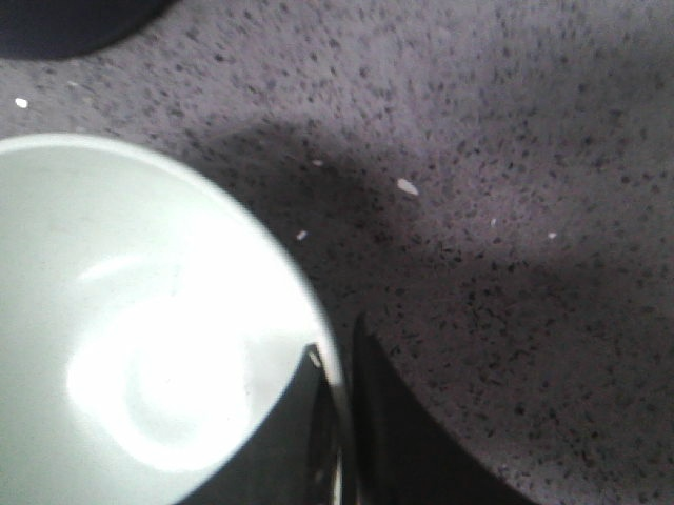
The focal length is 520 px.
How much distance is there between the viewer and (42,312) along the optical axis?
154 millimetres

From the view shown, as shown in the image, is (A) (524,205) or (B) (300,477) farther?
(A) (524,205)

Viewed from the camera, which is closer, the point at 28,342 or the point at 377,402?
the point at 377,402

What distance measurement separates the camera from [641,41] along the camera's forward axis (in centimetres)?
15.0

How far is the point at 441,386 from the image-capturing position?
0.521ft

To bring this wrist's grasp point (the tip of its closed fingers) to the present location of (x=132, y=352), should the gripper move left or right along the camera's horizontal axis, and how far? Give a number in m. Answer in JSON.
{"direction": "left", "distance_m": 0.066}

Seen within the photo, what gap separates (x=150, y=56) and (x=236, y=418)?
12.9cm

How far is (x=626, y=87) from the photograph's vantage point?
0.495 ft

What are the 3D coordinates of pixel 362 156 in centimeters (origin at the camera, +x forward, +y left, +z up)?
(16.8, -0.9, 2.7)

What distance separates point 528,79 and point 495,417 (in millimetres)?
101

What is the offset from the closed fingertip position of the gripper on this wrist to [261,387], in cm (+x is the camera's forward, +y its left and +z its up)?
(3.6, 2.4, -1.1)

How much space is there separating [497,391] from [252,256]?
8.3 cm

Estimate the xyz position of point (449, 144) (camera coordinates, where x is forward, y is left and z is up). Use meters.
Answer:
(0.162, -0.036, 0.030)

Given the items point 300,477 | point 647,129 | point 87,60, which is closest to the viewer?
point 300,477

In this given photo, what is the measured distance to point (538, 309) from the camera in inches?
6.04

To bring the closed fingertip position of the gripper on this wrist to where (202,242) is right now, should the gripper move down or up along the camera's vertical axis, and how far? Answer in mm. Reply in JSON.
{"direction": "up", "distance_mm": 31}

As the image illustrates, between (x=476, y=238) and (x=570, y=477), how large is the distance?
0.073 meters

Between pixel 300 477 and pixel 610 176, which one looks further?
pixel 610 176

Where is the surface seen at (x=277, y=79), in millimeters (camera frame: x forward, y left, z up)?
(176, 19, 54)

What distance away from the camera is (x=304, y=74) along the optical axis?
0.570 feet

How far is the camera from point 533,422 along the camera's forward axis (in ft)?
0.499

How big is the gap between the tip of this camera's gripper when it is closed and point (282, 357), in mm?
33

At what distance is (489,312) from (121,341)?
0.113 m

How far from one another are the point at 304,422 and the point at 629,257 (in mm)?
114

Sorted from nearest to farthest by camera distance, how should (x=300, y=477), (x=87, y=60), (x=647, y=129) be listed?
(x=300, y=477)
(x=647, y=129)
(x=87, y=60)

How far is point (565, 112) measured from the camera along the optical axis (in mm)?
154

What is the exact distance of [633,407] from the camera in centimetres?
14.6
